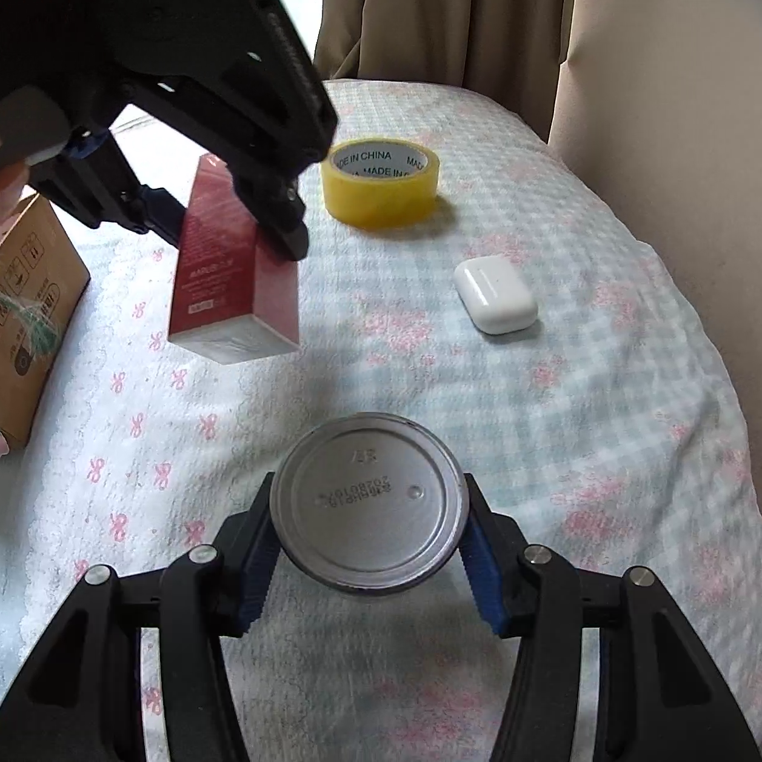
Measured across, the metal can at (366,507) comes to 0.050 m.
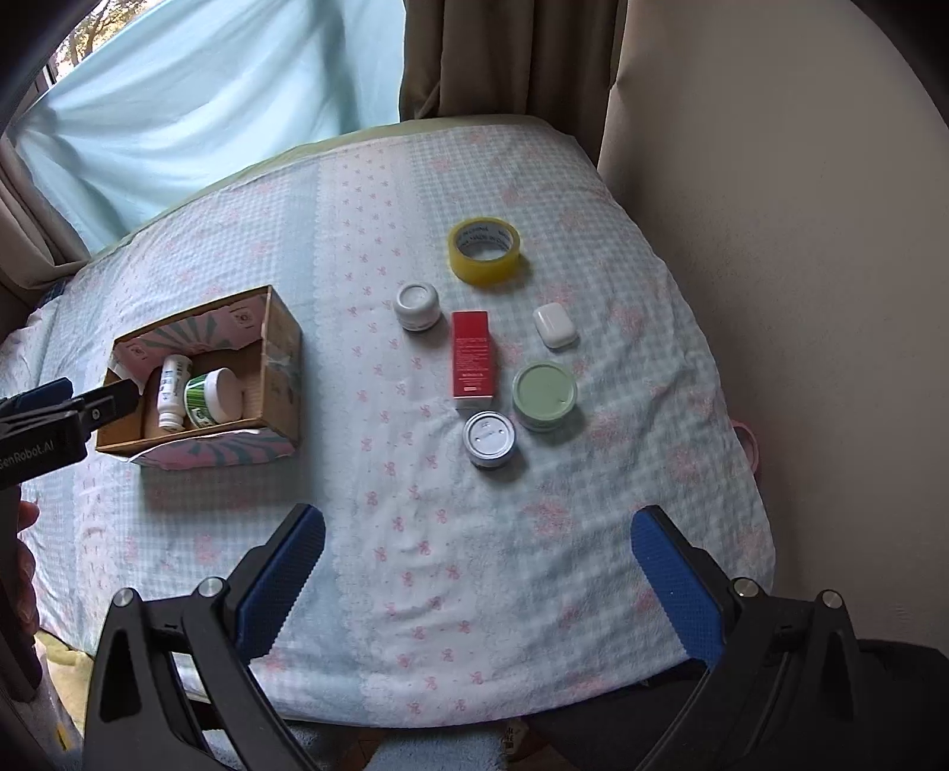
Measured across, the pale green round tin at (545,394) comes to 0.066 m.
